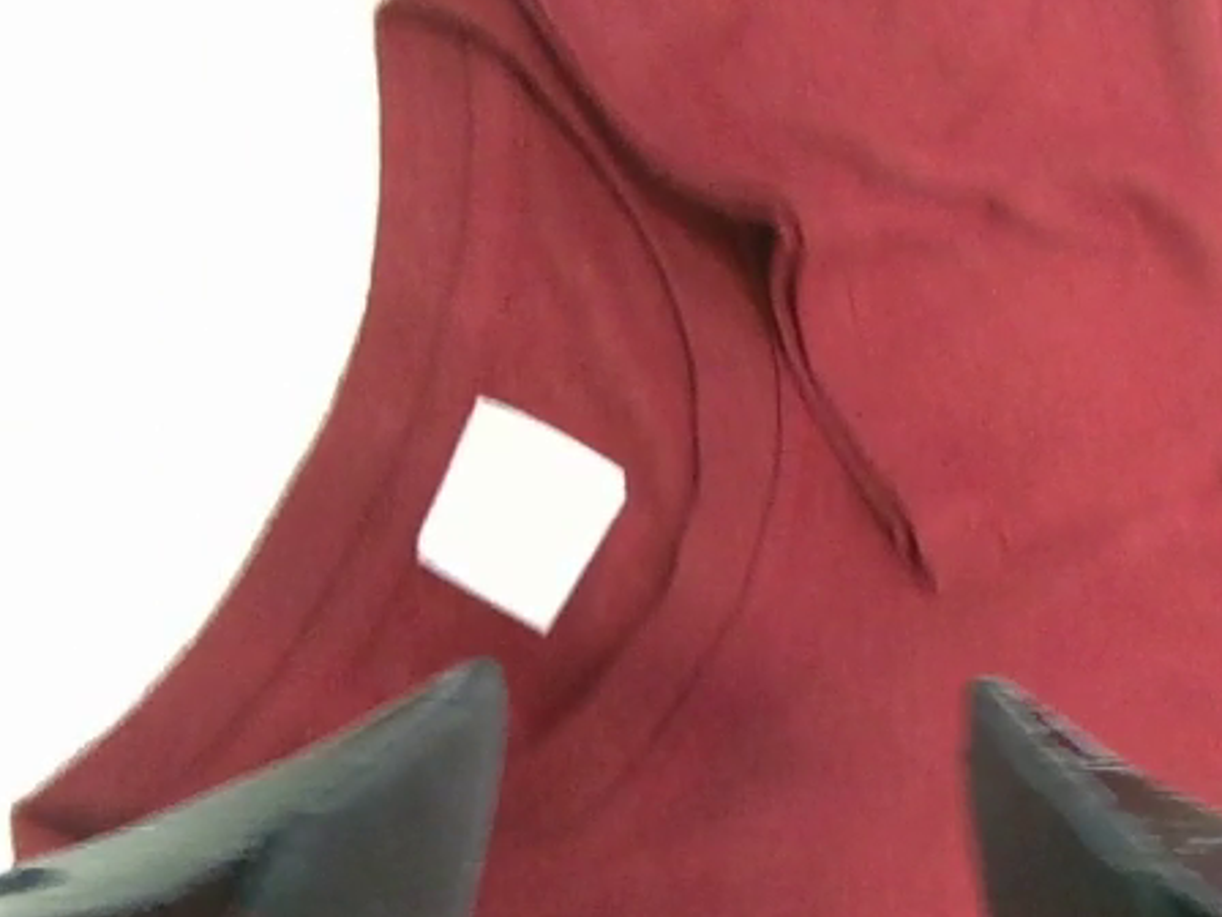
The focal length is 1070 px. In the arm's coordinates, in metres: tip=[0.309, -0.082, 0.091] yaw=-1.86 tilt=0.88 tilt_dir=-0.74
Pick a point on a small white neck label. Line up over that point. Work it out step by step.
Small white neck label: pixel (530, 500)
Going straight down, the gripper lands at: (567, 614)
Gap right in the image: about -0.008 m
Gap up in the image: about 0.023 m
Image right, in the arm's axes = (cos(yaw), sin(yaw)) = (cos(-1.86), sin(-1.86)) = (-0.285, -0.958)
Image up, in the arm's axes = (-sin(yaw), cos(yaw)) = (0.958, -0.285)
Move = gap right * image right + gap up * image up = -0.008 * (-0.285, -0.958) + 0.023 * (0.958, -0.285) = (0.024, 0.001) m
Goal = tip + move = (0.309, -0.082) + (0.024, 0.001) = (0.333, -0.081) m
Length of the move = sqrt(0.024^2 + 0.001^2) = 0.024 m
Lined up before moving (within 0.02 m)? 0.024 >= 0.02, so no
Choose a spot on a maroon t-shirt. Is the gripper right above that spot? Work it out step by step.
Maroon t-shirt: pixel (934, 246)
Going straight down, the gripper lands at: (567, 614)
Gap right in the image: about 0.085 m
Gap up in the image: about 0.080 m
Image right, in the arm's axes = (cos(yaw), sin(yaw)) = (cos(-1.86), sin(-1.86)) = (-0.285, -0.958)
Image up, in the arm's axes = (-sin(yaw), cos(yaw)) = (0.958, -0.285)
Move = gap right * image right + gap up * image up = 0.085 * (-0.285, -0.958) + 0.080 * (0.958, -0.285) = (0.052, -0.104) m
Goal = tip + move = (0.309, -0.082) + (0.052, -0.104) = (0.361, -0.186) m
Length of the move = sqrt(0.052^2 + (-0.104)^2) = 0.116 m
Lined up (within 0.02 m)? 0.116 >= 0.02, so no
